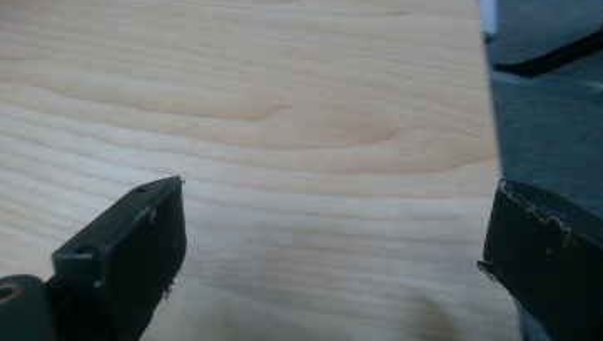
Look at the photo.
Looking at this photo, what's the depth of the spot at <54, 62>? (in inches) Somewhere near 7.0 inches.
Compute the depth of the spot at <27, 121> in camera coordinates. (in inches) Approximately 6.1 inches.
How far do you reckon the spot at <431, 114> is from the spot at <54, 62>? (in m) 0.184 meters
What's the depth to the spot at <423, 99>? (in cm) About 17.3 centimeters from the camera.
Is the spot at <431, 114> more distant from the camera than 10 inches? No
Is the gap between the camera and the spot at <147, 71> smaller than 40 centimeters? Yes
